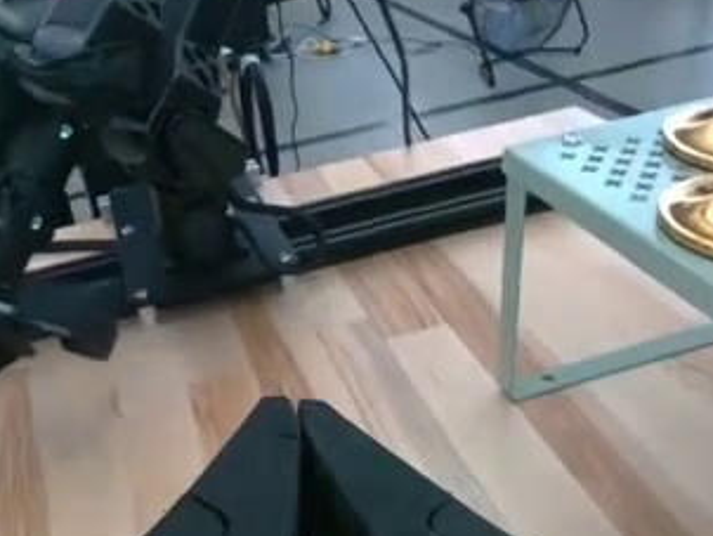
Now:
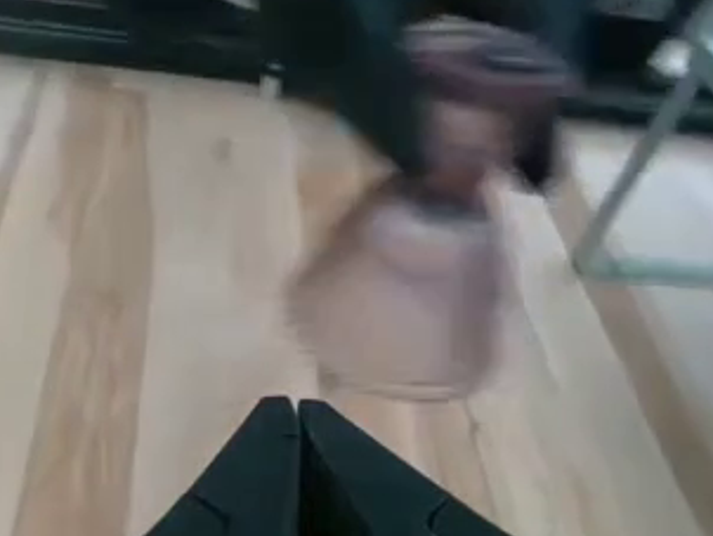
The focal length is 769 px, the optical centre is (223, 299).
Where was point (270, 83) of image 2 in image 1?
[148, 313]
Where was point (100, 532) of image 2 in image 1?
out of view
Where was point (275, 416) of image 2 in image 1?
on the gripper
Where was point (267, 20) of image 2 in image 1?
moved
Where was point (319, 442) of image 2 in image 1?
on the gripper
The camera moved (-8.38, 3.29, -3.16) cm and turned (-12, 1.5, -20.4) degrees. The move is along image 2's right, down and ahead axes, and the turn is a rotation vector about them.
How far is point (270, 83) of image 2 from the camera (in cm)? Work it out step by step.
In image 1: (148, 313)
Lens distortion: small
With the camera's turn undone = (148, 313) rotated by (12, -1.5, 20.4) degrees = (155, 122)
Parallax in x = 155 − 270 = -115 px
Pixels from centre = 155 − 223 = -68 px
Depth = (focal length × move right − pixels from centre × move ahead) ÷ parallax = (769 × (-8.38) − (-68) × (-3.16)) ÷ (-115) = (-6444.22 − 214.88) ÷ (-115) = -6659.1 ÷ (-115) = 57.9 cm
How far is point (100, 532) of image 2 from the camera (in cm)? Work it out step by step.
In image 1: out of view, so can't triangulate
Estimated depth ≈ 31.3 cm
